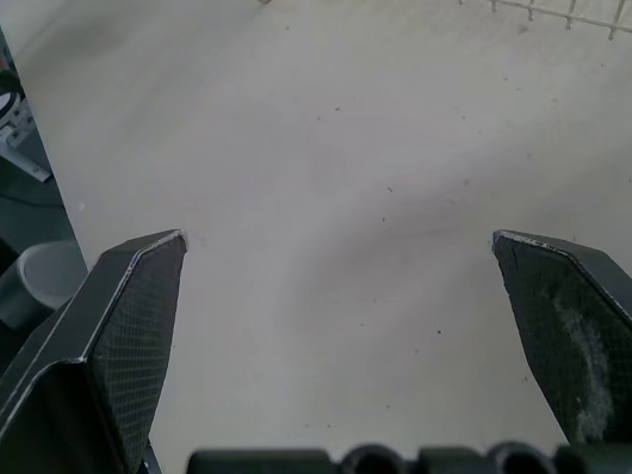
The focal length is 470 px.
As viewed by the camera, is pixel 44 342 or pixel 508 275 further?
pixel 508 275

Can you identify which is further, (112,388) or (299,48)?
(299,48)

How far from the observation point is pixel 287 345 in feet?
0.548

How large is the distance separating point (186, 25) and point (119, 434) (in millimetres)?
260

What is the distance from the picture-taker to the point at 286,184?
19.7cm

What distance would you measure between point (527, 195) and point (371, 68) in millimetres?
90

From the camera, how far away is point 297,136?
205 millimetres

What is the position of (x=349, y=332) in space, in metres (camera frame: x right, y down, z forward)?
(0.012, 0.033, 0.161)

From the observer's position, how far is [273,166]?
203mm

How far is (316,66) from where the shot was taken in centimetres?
21.8

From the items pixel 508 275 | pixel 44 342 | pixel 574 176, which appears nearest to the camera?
pixel 44 342

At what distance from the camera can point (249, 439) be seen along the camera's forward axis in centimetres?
15.8

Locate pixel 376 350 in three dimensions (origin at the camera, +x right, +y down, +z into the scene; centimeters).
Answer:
(2.0, 3.7, 15.5)

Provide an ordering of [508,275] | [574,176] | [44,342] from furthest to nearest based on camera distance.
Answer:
1. [574,176]
2. [508,275]
3. [44,342]

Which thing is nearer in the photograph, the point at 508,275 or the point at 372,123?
the point at 508,275

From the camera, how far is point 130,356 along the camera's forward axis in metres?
0.070

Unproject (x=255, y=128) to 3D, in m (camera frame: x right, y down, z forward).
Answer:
(-0.028, -0.051, 0.216)

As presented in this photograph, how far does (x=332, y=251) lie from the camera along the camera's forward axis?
0.578 ft

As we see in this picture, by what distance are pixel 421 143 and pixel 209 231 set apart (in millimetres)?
96

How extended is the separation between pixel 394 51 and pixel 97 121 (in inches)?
6.81

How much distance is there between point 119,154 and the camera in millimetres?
244

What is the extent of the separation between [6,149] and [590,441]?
4.421 feet

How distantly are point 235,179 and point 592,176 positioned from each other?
139mm
